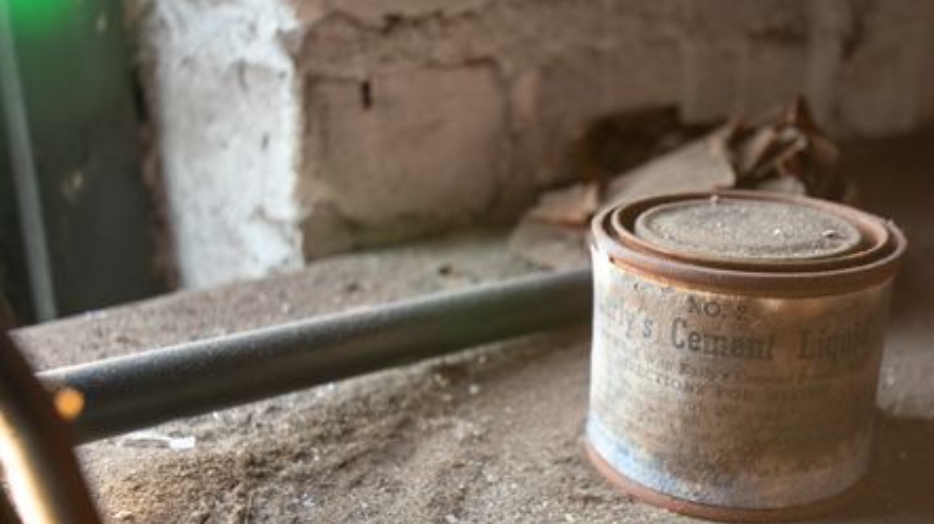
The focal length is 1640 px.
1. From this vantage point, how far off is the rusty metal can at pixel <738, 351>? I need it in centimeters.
44.4 cm
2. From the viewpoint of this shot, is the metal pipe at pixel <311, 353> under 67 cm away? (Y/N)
Y
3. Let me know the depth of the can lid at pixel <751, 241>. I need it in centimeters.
45.9 cm
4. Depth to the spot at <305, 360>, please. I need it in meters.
0.487 m
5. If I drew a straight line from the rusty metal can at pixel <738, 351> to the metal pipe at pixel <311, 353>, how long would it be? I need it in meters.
0.131 m
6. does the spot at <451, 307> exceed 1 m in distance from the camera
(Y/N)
N
